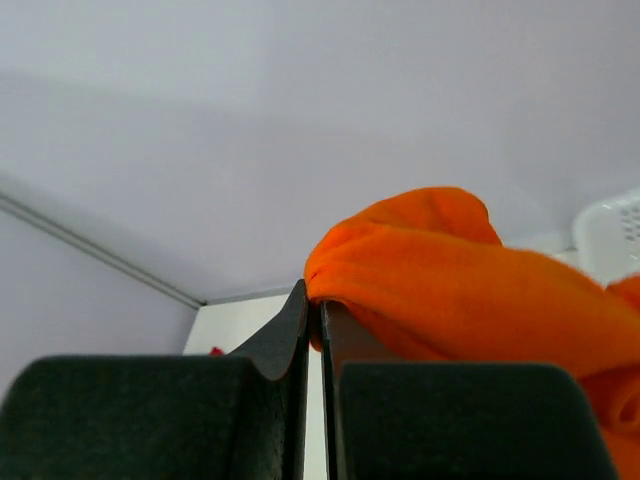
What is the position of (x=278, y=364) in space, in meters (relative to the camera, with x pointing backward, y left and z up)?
(-0.073, 0.008, -0.023)

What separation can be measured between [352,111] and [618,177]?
0.324 meters

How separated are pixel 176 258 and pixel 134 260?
5.51 inches

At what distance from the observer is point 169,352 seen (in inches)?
40.19

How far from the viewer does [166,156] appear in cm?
59.0

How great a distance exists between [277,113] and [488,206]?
313 mm

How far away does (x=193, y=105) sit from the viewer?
493mm

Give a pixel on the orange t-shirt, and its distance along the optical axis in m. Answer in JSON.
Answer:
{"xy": [455, 275], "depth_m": 0.135}

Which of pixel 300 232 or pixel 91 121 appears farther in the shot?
pixel 300 232

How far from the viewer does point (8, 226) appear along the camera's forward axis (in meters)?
0.797

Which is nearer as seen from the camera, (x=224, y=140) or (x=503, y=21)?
(x=503, y=21)

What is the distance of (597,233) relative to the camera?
17.51 inches

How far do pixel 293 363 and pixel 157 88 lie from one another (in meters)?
0.500

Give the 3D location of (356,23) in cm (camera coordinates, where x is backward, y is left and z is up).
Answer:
(-36.7, -3.3, 20.4)

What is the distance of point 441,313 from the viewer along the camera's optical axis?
0.128 metres

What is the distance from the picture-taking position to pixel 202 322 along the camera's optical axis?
103.2 cm

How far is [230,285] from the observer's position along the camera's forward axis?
95.9cm

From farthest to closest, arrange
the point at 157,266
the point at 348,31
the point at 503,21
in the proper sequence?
the point at 157,266 > the point at 348,31 > the point at 503,21
